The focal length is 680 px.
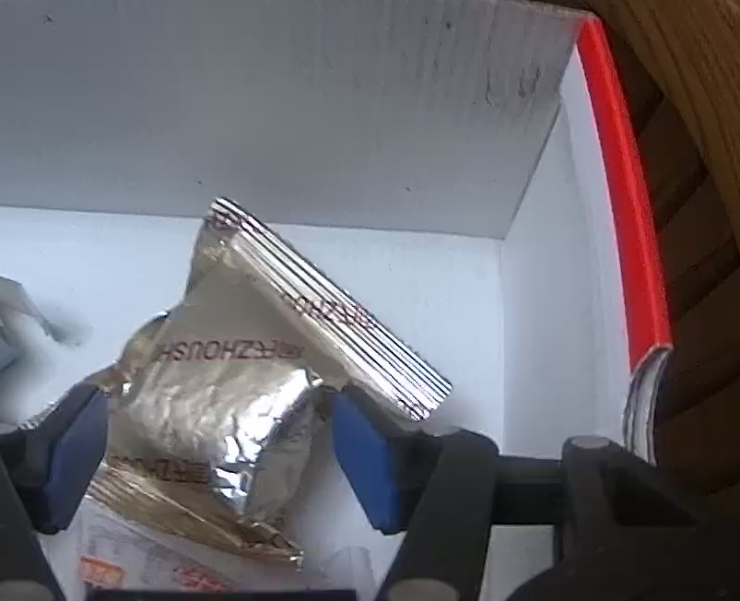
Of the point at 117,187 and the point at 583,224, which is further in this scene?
the point at 117,187

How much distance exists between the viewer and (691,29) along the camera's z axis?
12.40 inches

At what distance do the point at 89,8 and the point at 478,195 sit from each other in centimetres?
13.5

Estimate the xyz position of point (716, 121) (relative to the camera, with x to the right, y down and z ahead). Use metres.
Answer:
(0.185, -0.086, 0.318)

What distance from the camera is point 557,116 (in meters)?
0.19

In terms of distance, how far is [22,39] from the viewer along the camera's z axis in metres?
0.16

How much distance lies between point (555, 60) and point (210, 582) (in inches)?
6.30

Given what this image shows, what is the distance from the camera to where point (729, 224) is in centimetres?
33.4

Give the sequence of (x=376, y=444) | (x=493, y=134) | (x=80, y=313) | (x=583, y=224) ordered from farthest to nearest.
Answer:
(x=80, y=313)
(x=493, y=134)
(x=583, y=224)
(x=376, y=444)

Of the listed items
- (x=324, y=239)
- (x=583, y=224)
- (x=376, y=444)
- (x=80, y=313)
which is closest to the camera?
(x=376, y=444)

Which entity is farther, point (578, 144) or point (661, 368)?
point (578, 144)

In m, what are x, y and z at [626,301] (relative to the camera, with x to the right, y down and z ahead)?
(0.052, 0.001, 0.131)

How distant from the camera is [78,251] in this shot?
0.23 metres

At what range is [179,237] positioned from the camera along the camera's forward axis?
9.47 inches

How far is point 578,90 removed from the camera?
0.16 meters

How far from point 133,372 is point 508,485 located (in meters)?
0.13

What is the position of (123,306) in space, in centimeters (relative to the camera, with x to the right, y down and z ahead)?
(-8.5, 0.3, 22.7)

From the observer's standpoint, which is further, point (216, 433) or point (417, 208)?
point (417, 208)

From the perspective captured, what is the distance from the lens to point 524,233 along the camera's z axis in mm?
219

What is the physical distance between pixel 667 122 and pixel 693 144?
0.03m

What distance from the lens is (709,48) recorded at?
0.31 meters

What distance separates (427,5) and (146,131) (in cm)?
9.7
